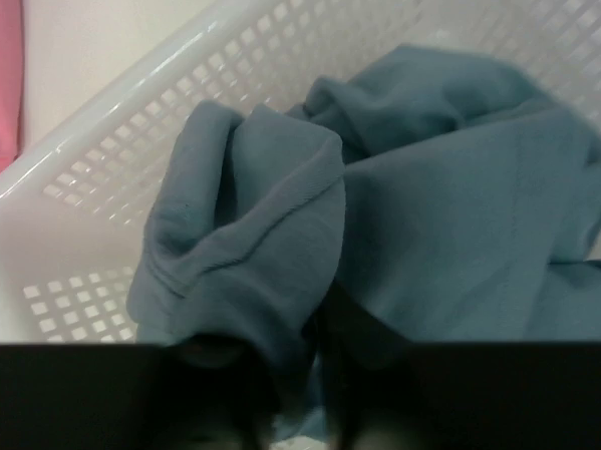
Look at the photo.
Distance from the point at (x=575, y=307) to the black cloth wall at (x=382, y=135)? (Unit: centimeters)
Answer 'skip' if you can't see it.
skip
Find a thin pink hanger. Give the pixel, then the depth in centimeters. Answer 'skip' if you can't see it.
skip
